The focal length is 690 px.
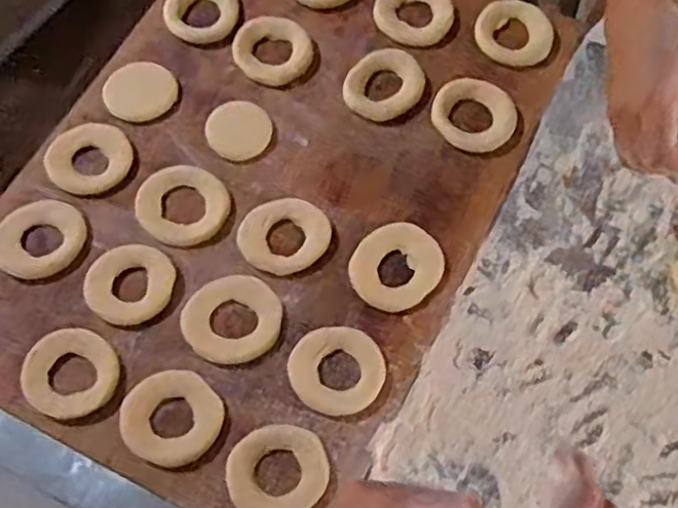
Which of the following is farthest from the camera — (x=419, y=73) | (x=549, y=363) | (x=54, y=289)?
(x=419, y=73)

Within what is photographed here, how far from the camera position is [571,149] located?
684 mm

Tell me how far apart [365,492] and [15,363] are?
378mm

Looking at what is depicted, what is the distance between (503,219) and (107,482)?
418 mm

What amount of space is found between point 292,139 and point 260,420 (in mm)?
284

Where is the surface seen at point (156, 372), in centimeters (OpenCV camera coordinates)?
(-15.7, 10.2, 60.5)

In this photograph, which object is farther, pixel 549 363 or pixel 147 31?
pixel 147 31

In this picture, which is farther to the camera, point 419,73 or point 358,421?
point 419,73

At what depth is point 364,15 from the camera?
76.4 cm

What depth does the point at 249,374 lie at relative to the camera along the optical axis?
601mm

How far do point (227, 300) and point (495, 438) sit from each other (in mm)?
263

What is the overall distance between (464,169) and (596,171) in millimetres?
129

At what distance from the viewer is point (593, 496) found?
0.41m

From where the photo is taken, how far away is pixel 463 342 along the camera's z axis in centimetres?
60.4

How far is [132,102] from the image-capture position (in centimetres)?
72.5

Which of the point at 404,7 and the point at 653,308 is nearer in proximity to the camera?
the point at 653,308

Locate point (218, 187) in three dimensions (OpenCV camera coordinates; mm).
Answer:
(-117, -64, 685)

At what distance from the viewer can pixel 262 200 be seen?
680 mm

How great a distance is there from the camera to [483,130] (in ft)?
2.26

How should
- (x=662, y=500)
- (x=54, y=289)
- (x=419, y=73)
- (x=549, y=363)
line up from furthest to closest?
(x=419, y=73), (x=54, y=289), (x=549, y=363), (x=662, y=500)

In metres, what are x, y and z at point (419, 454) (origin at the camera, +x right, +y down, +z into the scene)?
(0.067, 0.166, 0.566)

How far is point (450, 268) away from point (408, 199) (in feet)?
0.26

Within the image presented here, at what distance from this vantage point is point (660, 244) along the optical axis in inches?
24.80
